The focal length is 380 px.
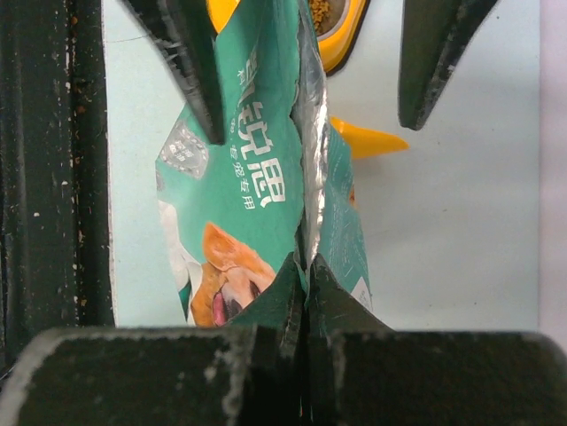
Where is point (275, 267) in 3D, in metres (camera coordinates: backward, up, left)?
(-0.160, -0.023, 0.003)

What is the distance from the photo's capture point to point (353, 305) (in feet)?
0.294

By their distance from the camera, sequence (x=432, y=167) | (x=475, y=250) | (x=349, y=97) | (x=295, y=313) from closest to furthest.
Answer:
(x=295, y=313)
(x=349, y=97)
(x=432, y=167)
(x=475, y=250)

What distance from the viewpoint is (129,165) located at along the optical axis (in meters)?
0.418

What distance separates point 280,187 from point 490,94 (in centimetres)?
61.5

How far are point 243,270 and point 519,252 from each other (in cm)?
64.7

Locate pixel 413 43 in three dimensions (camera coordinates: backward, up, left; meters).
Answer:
(-0.113, 0.051, -0.039)

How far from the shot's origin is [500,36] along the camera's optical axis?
62.1 centimetres

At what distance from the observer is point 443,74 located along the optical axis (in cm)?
10.5

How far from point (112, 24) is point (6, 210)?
0.709 ft

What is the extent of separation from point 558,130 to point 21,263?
31.75 inches

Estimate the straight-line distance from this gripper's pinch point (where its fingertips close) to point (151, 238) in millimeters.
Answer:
319

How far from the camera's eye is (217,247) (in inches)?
7.94

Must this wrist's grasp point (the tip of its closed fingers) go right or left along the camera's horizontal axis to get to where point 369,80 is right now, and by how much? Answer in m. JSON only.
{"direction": "right", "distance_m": 0.112}

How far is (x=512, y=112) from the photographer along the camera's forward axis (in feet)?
2.093

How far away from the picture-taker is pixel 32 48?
37.6cm

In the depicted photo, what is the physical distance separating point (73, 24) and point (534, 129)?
72.0 cm

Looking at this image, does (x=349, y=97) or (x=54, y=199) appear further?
(x=349, y=97)

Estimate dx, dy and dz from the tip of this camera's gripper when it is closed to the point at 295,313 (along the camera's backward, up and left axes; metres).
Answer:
(0.063, -0.005, 0.006)

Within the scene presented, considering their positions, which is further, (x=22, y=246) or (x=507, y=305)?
(x=507, y=305)

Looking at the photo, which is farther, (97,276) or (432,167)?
(432,167)

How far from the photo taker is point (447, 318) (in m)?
0.594

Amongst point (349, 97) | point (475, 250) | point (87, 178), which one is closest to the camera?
point (87, 178)

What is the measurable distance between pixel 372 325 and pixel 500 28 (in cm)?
72.9

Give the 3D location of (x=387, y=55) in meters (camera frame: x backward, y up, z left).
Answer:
(-0.534, 0.224, -0.149)

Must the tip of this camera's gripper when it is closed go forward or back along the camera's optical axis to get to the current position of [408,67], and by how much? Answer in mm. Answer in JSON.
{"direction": "back", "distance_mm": 31}

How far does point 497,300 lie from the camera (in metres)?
0.637
